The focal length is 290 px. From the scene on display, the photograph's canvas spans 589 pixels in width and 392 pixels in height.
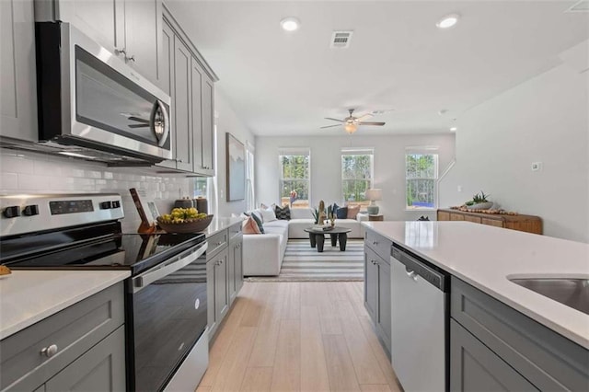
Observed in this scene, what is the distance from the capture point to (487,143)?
521cm

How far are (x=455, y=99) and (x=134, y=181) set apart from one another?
5.13m

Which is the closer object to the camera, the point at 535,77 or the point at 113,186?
the point at 113,186

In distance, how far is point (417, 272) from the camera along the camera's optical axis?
144 cm

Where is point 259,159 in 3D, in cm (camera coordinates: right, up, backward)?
(-100, 102, -813)

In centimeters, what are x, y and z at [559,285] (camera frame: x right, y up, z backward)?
(97, -33, -106)

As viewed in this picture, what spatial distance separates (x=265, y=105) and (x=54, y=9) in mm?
4233

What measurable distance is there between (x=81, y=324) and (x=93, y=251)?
0.64 m

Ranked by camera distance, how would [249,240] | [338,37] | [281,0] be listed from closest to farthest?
[281,0]
[338,37]
[249,240]

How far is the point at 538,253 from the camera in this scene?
1.38 metres

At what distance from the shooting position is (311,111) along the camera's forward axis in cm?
562

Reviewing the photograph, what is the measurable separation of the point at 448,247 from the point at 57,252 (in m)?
1.98

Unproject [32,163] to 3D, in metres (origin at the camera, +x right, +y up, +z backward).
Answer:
(-1.26, 0.16, -1.39)

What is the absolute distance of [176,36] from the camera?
2.30m

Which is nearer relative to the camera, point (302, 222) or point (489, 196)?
point (489, 196)

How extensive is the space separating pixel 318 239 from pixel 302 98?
8.32 feet

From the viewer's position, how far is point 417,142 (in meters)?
8.11

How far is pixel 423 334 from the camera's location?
4.49 feet

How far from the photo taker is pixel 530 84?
13.8 ft

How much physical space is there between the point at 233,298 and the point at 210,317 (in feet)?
2.29

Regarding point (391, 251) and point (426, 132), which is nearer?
point (391, 251)

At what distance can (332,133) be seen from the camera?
7848 mm

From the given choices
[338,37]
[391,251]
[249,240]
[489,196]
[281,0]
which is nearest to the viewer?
[391,251]
